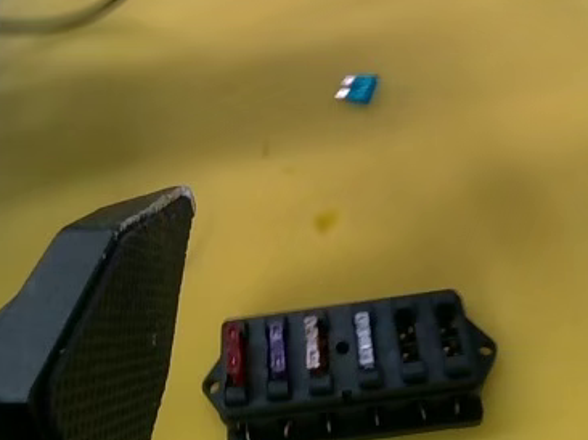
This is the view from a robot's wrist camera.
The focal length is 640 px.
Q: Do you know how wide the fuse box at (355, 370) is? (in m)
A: Approximately 0.043 metres.
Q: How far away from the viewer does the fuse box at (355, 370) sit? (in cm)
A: Its depth is about 21.4 centimetres.
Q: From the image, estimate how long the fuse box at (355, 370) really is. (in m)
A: I'd put the fuse box at (355, 370) at 0.108 metres.
